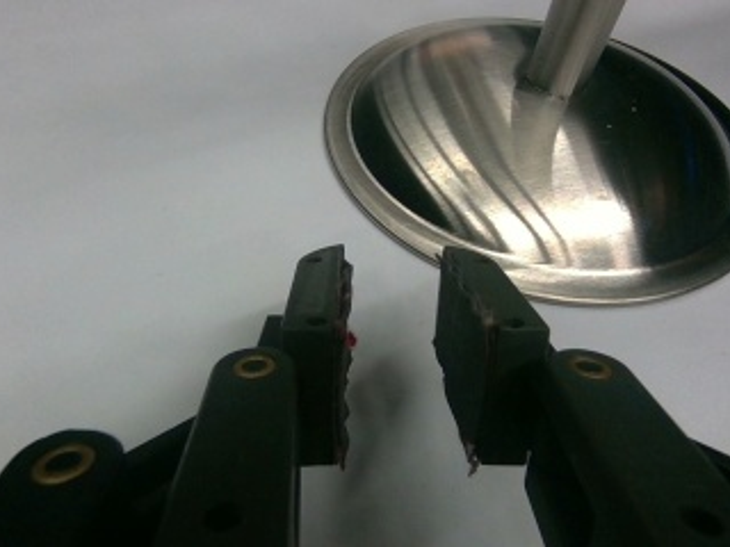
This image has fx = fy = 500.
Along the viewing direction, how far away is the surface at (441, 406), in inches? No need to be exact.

Along the camera's viewing axis, the surface at (441, 406) is 5 inches out.

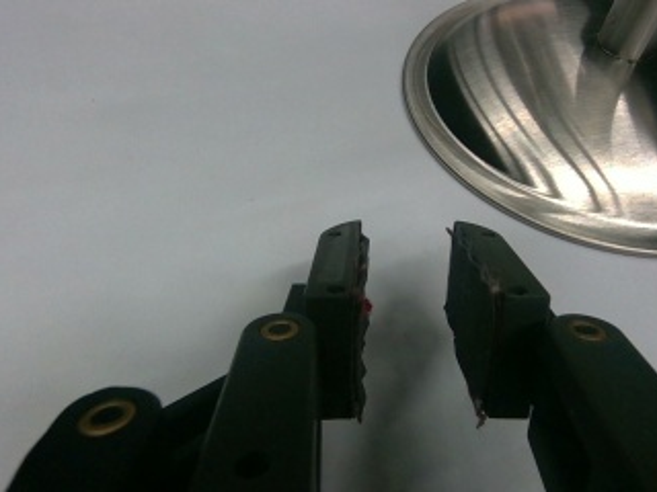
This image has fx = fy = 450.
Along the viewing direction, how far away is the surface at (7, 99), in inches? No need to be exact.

Along the camera's viewing axis, the surface at (7, 99) is 7 inches out.

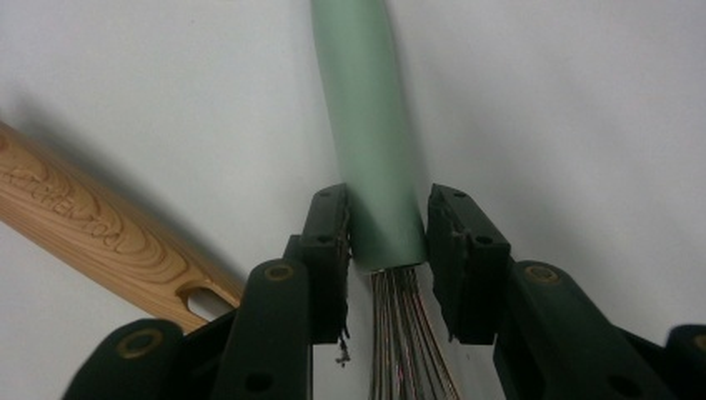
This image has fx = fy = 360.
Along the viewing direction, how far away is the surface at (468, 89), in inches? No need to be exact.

Along the camera's viewing axis, the surface at (468, 89) is 5 inches out.

